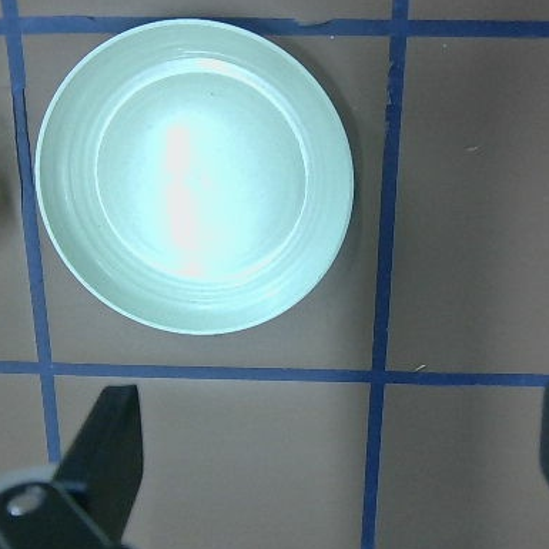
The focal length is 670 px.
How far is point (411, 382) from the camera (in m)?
0.472
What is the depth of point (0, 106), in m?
0.426
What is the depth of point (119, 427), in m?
0.127
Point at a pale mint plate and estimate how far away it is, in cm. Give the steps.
Position in the image: (193, 171)
Edge pixels: (36, 176), (352, 176)
Size in the image = 352 - 36 = 316 px
True size ~ 19.6 cm
Distance = focal length * true size / size in the image = 670 * 19.6 / 316 = 41.6 cm
